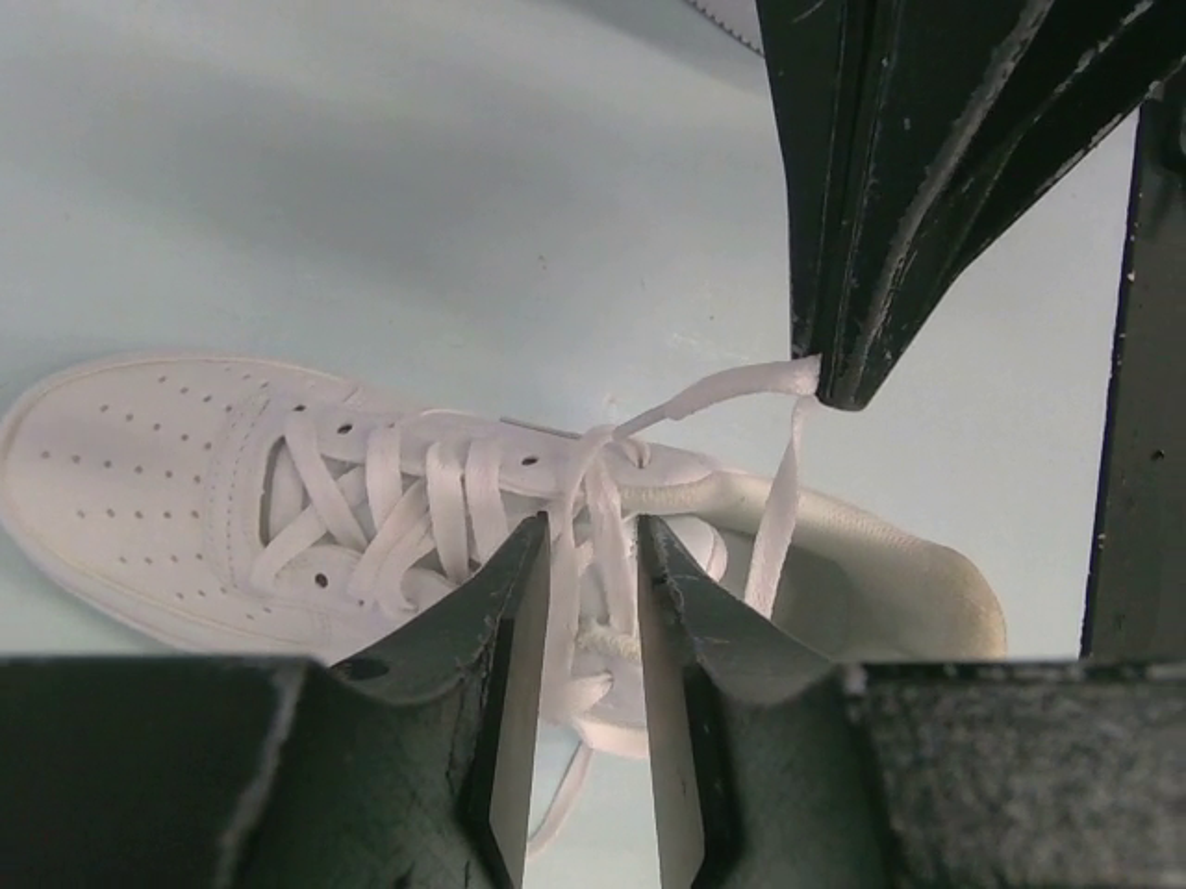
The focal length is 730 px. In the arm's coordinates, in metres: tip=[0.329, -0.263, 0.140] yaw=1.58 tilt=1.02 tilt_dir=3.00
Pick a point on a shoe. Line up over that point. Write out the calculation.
Shoe: at (232, 504)
Going straight down, the gripper lands at: (569, 536)
Gap right in the image ≈ -0.082 m
Gap up in the image ≈ 0.009 m
Image right, in the arm's axes = (cos(yaw), sin(yaw)) = (cos(1.58), sin(1.58)) = (-0.009, 1.000)
Image up, in the arm's axes = (-sin(yaw), cos(yaw)) = (-1.000, -0.009)
Move = gap right · image right + gap up · image up = -0.082 · (-0.009, 1.000) + 0.009 · (-1.000, -0.009) = (-0.008, -0.082) m
New position = tip + move = (0.329, -0.263) + (-0.008, -0.082) = (0.321, -0.345) m
Length of the move = √((-0.008)² + (-0.082)²) = 0.082 m
Lined up already (within 0.02 m)? 0.082 ≥ 0.02, so no
